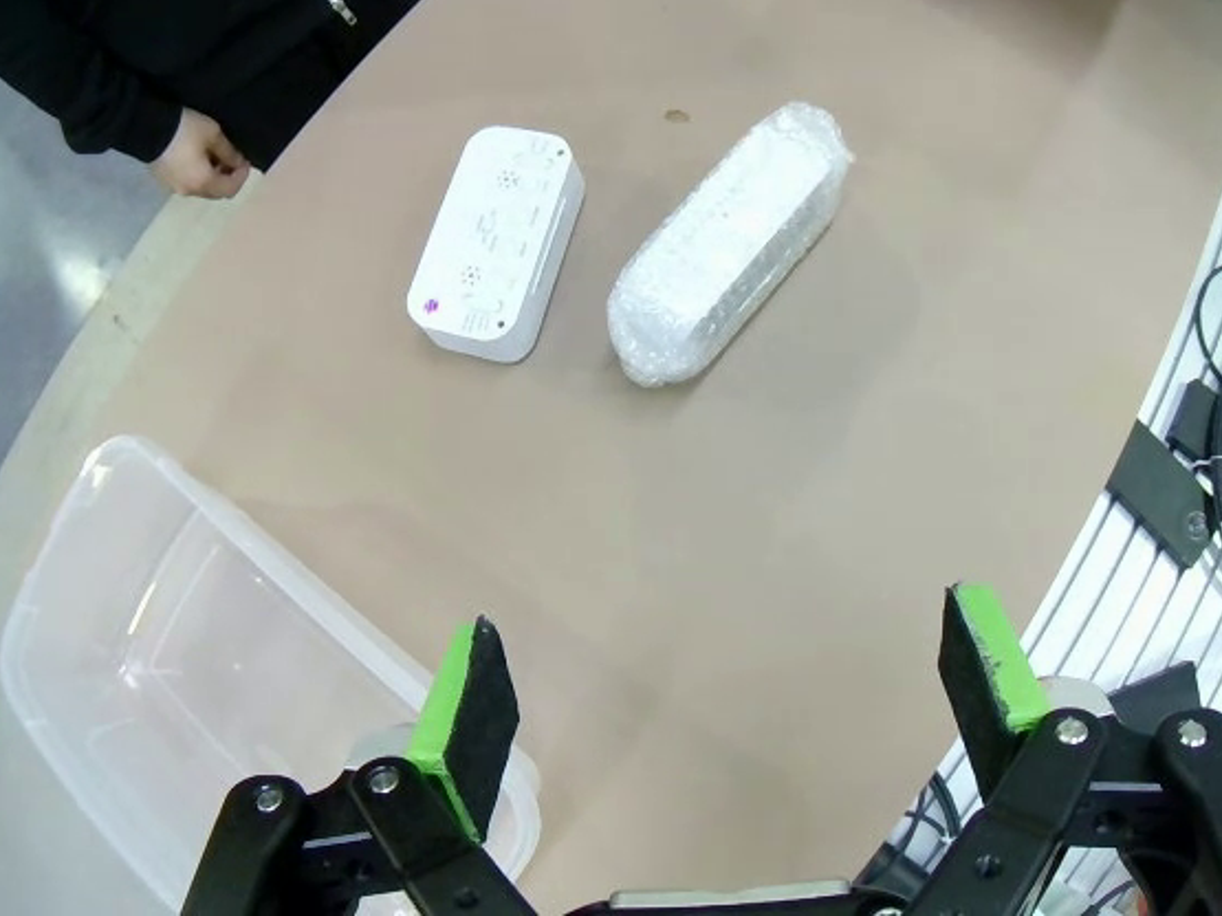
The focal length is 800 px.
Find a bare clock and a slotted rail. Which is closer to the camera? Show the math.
Bare clock: at (496, 243), depth ≈ 44.5 cm
Slotted rail: at (1220, 655), depth ≈ 53.3 cm
Compare the depths: 44.5 < 53.3
Closer to the camera: bare clock
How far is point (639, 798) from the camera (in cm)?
41.2
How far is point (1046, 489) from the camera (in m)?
0.44
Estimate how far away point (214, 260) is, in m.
0.51
